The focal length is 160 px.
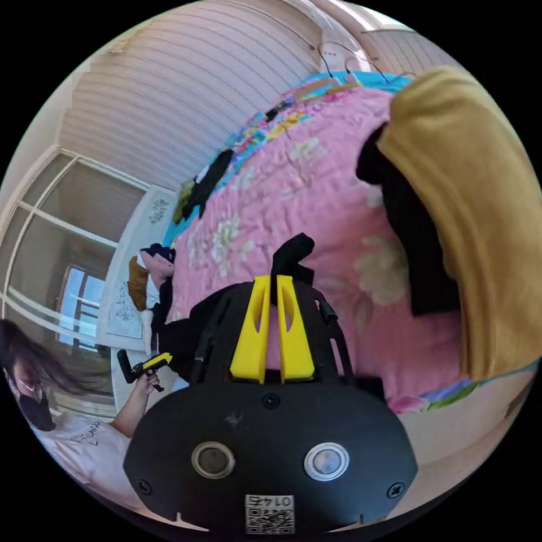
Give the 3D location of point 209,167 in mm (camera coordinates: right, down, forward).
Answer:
(-376, -651, 765)

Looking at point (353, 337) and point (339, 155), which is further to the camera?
point (339, 155)

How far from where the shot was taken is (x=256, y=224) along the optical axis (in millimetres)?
344

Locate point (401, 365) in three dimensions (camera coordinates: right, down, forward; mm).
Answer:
(134, 90, 119)

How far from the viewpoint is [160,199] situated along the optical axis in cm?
133.1

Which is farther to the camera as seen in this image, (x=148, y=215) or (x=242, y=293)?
(x=148, y=215)

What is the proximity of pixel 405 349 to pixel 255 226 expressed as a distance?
340 mm

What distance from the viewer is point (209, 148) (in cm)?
113.5

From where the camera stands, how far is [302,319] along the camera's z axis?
0.270 ft

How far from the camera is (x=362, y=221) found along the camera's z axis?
18.5 cm

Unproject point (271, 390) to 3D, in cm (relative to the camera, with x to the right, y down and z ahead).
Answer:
(-0.1, 3.9, 4.7)

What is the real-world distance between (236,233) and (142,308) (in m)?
0.793

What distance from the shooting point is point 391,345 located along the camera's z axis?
0.131 metres

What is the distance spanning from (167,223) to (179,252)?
2.984 ft

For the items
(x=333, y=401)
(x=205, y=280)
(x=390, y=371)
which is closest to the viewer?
(x=333, y=401)

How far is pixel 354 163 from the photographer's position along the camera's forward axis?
21.3 centimetres

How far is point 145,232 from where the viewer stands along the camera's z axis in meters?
1.173

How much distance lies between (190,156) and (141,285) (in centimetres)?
133.1

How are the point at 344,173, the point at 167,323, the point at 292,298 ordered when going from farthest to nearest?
the point at 167,323, the point at 344,173, the point at 292,298

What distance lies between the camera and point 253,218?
1.182 ft

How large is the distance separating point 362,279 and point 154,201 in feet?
6.320

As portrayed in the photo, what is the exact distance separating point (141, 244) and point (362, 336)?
1.652 metres

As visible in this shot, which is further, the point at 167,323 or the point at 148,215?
the point at 148,215
